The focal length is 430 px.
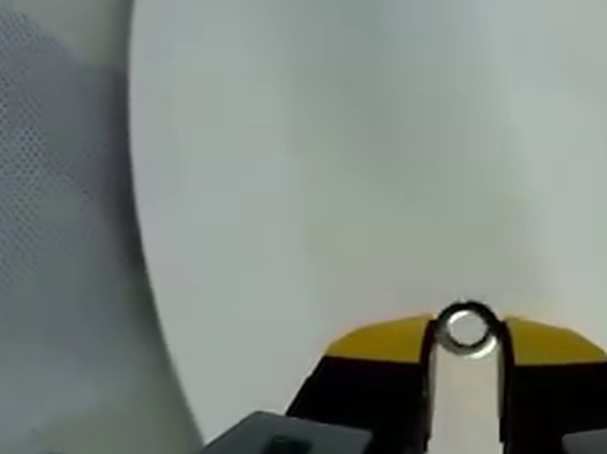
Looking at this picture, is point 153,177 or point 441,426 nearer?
point 441,426

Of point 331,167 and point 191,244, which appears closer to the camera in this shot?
point 331,167

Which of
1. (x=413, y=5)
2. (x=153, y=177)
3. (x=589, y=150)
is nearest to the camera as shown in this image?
(x=589, y=150)

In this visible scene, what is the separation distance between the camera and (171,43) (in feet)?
0.665

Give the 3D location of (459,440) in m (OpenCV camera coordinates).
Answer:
(0.054, 0.089, 0.151)

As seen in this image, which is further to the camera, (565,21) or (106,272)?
(106,272)

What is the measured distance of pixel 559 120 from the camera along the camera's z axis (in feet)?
0.434

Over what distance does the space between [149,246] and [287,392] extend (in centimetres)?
9.3

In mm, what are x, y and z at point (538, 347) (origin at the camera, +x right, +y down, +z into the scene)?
(49, 29, 83)

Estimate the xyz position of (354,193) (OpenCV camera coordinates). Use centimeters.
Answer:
(1.9, -1.3, 16.4)

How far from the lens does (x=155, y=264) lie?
0.205 m

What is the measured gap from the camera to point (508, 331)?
3.71 inches

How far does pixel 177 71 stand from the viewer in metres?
0.200

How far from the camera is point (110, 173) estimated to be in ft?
0.737

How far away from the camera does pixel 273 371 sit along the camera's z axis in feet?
0.593

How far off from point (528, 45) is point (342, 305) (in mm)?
124

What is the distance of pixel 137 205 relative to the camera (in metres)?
0.210

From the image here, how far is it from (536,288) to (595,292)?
0.023 metres

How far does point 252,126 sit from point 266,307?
0.075m

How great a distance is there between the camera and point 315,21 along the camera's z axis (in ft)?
0.558

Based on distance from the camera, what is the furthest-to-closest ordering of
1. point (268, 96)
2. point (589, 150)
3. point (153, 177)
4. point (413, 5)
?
point (153, 177) → point (268, 96) → point (413, 5) → point (589, 150)

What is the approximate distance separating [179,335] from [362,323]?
92 millimetres

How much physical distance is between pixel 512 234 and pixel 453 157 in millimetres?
36
